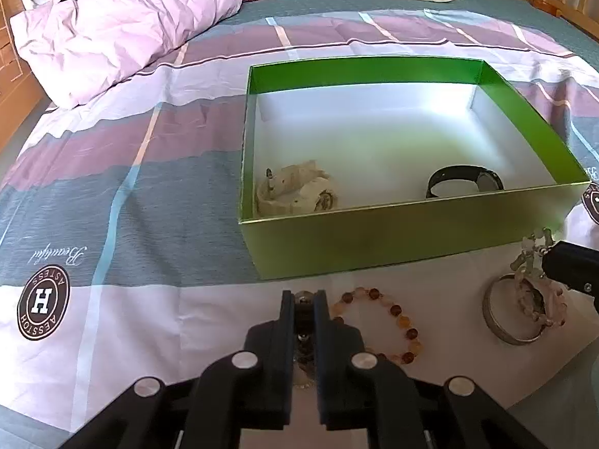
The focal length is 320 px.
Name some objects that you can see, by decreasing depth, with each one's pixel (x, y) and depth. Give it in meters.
green box: [386, 121], 0.342 m
black wristband: [487, 180], 0.246 m
beige scrunchie: [304, 188], 0.228 m
beaded bracelet: [411, 334], 0.196 m
silver bangle: [492, 324], 0.192 m

